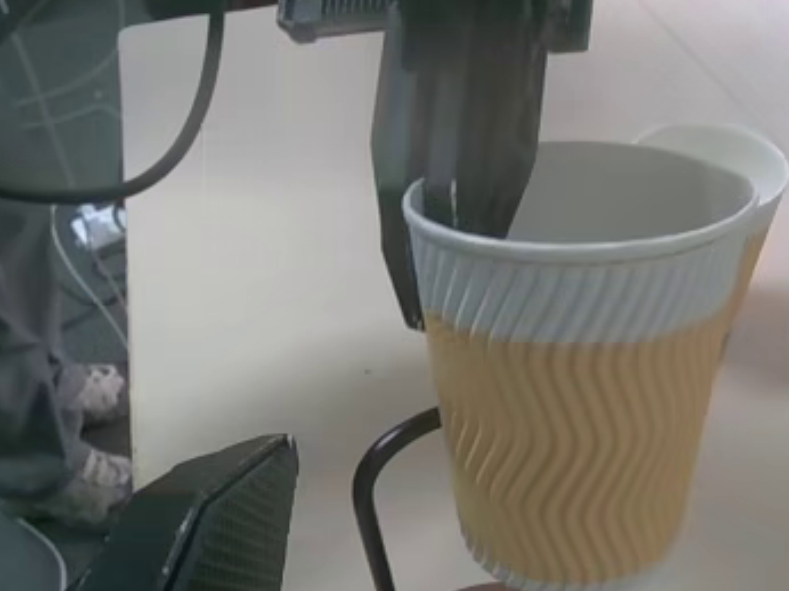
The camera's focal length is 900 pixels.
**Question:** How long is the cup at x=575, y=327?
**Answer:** The real-world length of the cup at x=575, y=327 comes to approximately 103 millimeters.

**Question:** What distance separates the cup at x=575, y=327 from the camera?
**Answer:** From the lens, the cup at x=575, y=327 is about 163 millimeters away.

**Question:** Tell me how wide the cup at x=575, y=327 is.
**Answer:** A grasp on the cup at x=575, y=327 requires a jaw opening of about 59 millimeters.

